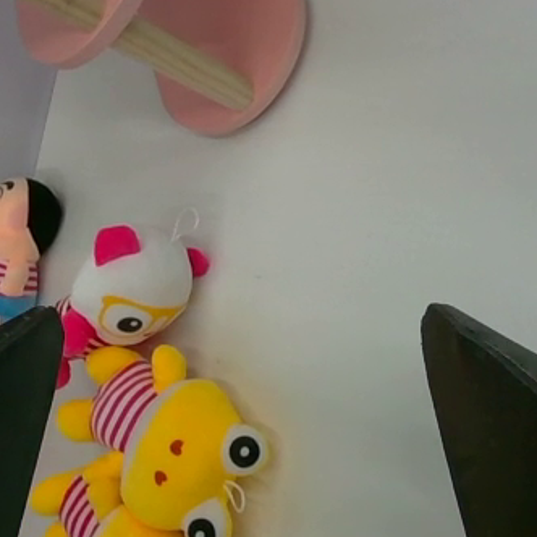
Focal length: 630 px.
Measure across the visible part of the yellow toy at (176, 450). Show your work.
Actual span ≈ 17.8 cm
Endpoints: (88, 362), (230, 504)
Span in the image = √((230 - 88)² + (504 - 362)²) = 201 px
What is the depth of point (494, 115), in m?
0.443
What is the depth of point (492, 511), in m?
0.108
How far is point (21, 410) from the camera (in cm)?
12.4
